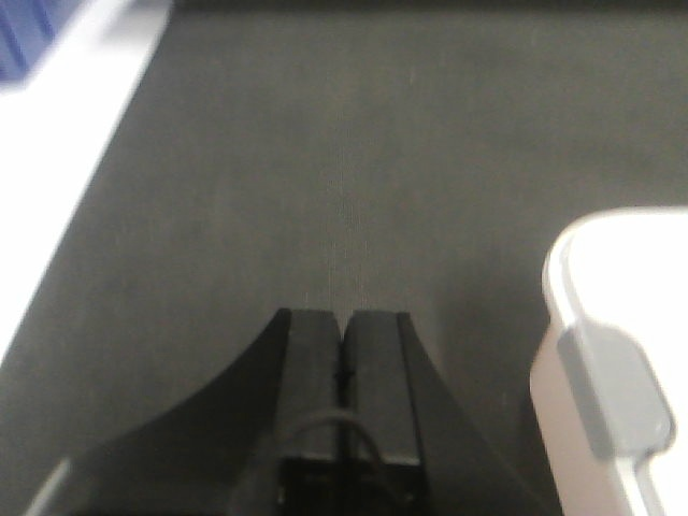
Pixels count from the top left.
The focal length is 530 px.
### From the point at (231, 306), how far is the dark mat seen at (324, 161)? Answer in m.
Close to 0.212 metres.

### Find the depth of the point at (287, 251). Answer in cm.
I'd estimate 49.7 centimetres.

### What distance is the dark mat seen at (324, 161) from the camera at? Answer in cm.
That's 59.0 centimetres.

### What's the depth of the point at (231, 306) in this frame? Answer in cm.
I'd estimate 45.1 centimetres.

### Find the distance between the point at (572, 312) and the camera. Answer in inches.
It's 10.9 inches away.

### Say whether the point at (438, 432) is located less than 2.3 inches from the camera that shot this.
No.

